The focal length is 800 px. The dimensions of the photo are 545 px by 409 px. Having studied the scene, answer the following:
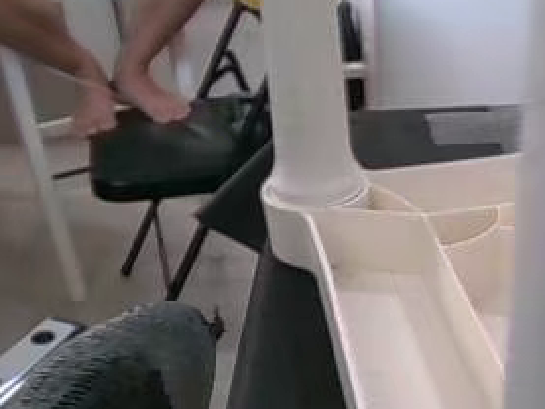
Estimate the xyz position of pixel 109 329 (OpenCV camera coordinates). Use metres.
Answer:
(-0.016, 0.012, 0.081)

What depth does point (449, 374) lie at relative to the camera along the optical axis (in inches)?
11.72

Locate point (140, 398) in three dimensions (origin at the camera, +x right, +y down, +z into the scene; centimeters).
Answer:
(-1.2, 1.8, 7.5)

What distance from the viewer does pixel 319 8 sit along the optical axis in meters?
0.381

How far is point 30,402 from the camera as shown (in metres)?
0.071

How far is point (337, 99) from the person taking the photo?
15.48 inches

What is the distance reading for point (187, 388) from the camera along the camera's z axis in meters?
0.080

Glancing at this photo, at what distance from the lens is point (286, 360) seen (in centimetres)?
33.7

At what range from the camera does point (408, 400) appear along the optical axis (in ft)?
0.949

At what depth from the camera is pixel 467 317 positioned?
12.10 inches

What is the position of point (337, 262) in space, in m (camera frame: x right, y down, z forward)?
(0.029, 0.027, 0.368)

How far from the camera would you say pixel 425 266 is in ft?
1.175
